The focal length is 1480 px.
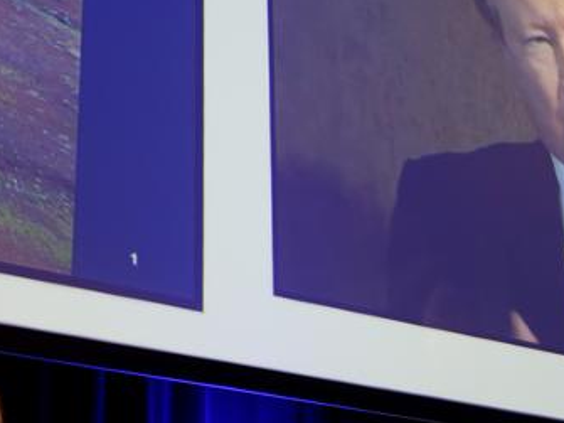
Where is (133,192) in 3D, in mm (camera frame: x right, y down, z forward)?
(-259, -32, 2594)

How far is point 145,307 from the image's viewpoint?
250 cm

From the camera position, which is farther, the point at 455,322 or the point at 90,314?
the point at 455,322

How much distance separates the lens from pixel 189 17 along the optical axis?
9.28 ft

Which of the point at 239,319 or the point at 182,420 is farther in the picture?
the point at 182,420

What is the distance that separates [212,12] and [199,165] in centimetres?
34

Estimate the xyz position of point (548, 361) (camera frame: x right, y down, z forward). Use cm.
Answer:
(54, 30, 299)

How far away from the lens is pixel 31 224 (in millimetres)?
2432

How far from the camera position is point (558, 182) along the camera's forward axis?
10.6 ft

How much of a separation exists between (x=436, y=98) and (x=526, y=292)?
0.45m

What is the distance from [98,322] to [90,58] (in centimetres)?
50

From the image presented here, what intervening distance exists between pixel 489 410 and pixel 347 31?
823 mm

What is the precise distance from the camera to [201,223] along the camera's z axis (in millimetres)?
2647

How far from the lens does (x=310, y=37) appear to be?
298cm

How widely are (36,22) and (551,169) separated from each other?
123 cm

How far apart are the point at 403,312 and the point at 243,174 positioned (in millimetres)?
410

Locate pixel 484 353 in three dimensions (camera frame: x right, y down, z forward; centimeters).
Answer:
(40, 28, 291)

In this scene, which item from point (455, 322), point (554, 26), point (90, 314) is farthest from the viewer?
point (554, 26)

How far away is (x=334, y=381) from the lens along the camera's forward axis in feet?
8.79

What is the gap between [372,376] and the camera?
2.72 metres

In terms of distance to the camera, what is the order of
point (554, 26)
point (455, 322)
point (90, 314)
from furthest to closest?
point (554, 26)
point (455, 322)
point (90, 314)

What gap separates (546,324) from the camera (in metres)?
3.04
